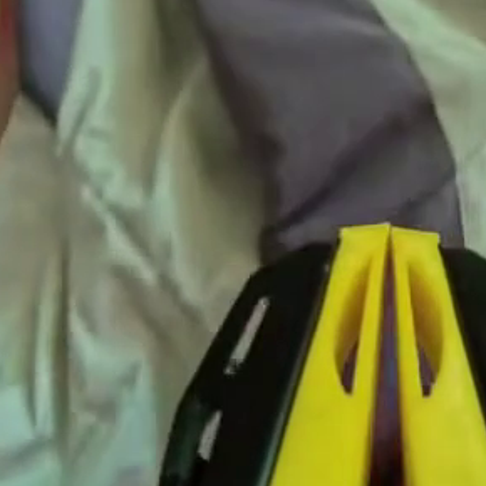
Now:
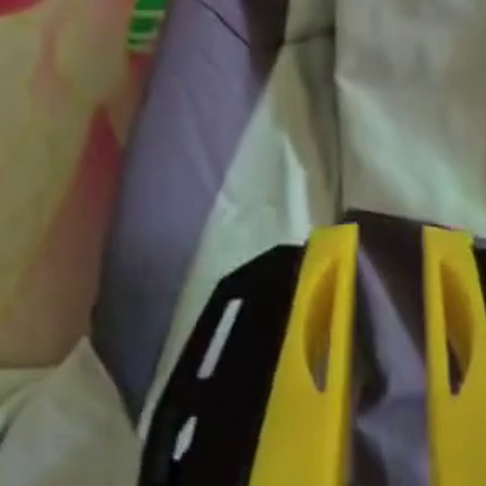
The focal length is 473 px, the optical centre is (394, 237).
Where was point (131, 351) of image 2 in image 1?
[49, 81]
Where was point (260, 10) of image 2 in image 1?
out of view
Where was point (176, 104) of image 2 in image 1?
out of view
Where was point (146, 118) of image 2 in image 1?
out of view
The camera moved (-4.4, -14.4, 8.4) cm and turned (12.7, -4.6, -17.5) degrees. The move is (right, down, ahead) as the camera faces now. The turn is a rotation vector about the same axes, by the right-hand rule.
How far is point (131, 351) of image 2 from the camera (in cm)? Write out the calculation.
Same point in image 1: (49, 81)
Lens distortion: too large to triangulate
Estimated depth ≈ 18.4 cm
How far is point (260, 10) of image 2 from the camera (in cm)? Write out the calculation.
Same point in image 1: out of view, so can't triangulate
Estimated depth ≈ 26.9 cm
